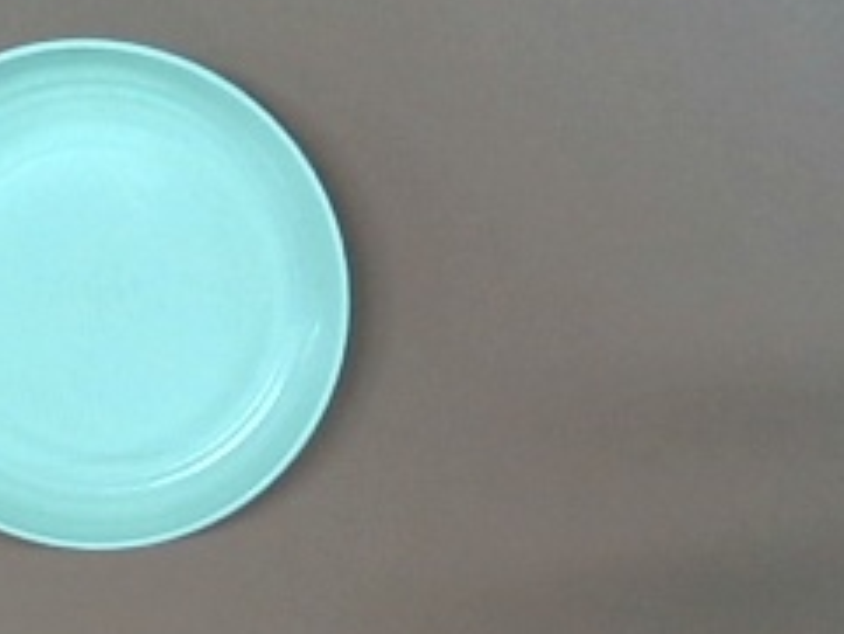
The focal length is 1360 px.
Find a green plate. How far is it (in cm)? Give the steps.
Position in the image: (96, 292)
Edge pixels: (94, 40), (94, 548)
Size in pixels = 548 - 40 = 508 px
Physical size ≈ 20.0 cm
Distance from the camera = focal length × physical size / size in pixels = 1360 × 20.0 / 508 = 53.5 cm
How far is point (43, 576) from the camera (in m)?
0.58
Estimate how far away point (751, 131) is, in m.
0.55
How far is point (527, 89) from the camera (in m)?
0.54
